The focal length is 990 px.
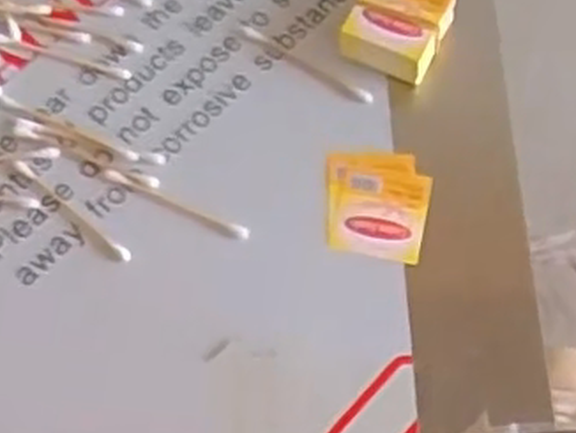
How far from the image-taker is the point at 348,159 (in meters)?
0.451

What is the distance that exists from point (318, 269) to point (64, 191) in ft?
0.391

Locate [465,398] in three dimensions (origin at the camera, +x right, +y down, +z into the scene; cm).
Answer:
(7.3, 7.5, 40.4)

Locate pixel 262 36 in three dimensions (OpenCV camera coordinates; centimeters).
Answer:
(-1.2, -8.7, 48.3)

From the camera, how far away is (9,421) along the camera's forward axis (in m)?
0.404

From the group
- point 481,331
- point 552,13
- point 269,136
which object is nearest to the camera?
point 481,331

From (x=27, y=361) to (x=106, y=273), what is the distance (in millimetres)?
50

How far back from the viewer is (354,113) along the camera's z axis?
0.462 metres

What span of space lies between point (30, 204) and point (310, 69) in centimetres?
14.2

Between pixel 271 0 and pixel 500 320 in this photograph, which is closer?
pixel 500 320

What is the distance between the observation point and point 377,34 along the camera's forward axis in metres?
0.455

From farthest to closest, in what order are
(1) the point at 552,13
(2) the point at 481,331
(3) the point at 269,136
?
(1) the point at 552,13, (3) the point at 269,136, (2) the point at 481,331

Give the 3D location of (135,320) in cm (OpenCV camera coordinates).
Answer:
(-6.5, 4.4, 42.5)

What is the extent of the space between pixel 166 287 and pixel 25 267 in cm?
6.2

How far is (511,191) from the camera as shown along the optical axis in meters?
0.444

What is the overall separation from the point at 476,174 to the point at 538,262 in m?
0.495

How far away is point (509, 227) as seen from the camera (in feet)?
1.430

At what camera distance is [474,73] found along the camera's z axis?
1.547 feet

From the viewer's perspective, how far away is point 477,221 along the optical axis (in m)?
0.438

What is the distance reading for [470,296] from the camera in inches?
16.67

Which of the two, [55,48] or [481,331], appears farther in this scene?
[55,48]

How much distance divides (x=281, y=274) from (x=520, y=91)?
0.580 meters

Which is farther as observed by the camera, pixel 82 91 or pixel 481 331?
pixel 82 91
